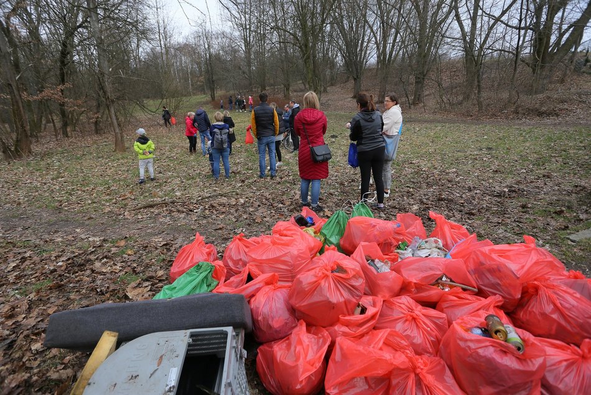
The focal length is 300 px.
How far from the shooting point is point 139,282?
3.21 m

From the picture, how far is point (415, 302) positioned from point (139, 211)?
537 centimetres

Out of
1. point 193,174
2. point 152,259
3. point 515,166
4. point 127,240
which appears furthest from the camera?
point 193,174

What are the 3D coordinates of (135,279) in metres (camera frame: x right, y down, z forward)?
(-1.75, 0.90, 3.29)

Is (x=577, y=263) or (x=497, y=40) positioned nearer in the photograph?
(x=577, y=263)

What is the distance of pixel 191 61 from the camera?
32.8 m

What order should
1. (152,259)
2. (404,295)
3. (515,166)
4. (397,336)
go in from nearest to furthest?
(397,336)
(404,295)
(152,259)
(515,166)

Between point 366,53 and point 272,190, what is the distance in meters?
26.0

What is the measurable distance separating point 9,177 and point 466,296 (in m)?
12.2

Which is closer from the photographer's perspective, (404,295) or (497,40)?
(404,295)

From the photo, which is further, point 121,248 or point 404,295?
point 121,248

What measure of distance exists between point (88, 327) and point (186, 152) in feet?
34.6

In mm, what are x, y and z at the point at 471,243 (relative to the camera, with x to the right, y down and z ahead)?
(1463, 386, 2502)

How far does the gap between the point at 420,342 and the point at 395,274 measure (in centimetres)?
49

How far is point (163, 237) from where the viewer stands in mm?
4531

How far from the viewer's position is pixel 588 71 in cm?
1756

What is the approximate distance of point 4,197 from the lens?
7.33m

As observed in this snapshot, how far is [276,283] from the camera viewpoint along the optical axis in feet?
7.54

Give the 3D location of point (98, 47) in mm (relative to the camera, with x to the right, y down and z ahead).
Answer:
(-6960, -5311, 10625)

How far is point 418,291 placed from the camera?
2188 millimetres

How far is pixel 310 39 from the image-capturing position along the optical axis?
15.5 m

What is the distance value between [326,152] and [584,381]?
345cm

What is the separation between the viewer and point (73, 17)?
12.4 meters
